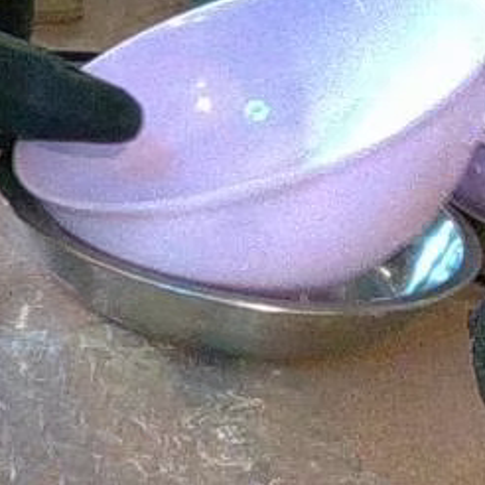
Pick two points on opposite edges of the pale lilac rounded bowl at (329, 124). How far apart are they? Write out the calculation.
Physical span ≈ 11.9 cm
Edges: (54, 216), (482, 74)
Span in the image = √((482 − 54)² + (216 − 74)²) = 451 px
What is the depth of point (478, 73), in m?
0.195
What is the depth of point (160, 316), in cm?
22.0
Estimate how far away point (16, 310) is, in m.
0.250
